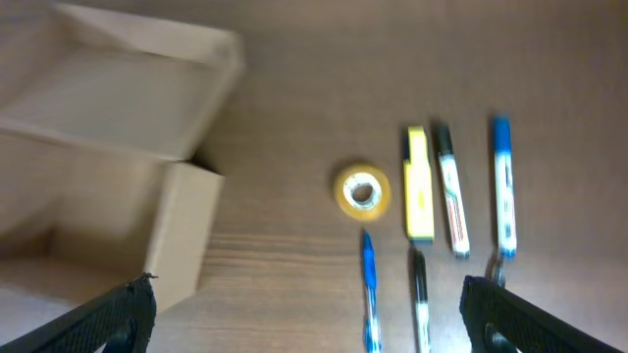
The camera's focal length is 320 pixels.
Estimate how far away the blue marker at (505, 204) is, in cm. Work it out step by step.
Actual size ≈ 14.4 cm
Opposite edges: (500, 116), (508, 257)
Size in pixels = √((508 - 500)² + (257 - 116)²) = 141 px
Depth = focal length · actual size / size in pixels = 320 · 14.4 / 141 = 32.7 cm
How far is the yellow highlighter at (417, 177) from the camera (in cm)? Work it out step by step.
Actual size ≈ 11.9 cm
Opposite edges: (415, 126), (421, 242)
Size in pixels = √((421 - 415)² + (242 - 126)²) = 116 px
Depth = focal length · actual size / size in pixels = 320 · 11.9 / 116 = 32.8 cm
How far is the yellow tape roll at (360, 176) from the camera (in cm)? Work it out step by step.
Actual size ≈ 5.9 cm
Opposite edges: (350, 166), (376, 218)
Size in pixels = √((376 - 350)² + (218 - 166)²) = 58 px
Depth = focal length · actual size / size in pixels = 320 · 5.9 / 58 = 32.6 cm
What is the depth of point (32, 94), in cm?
30.4
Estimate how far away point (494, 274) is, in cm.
32.2
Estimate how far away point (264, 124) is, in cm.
36.2
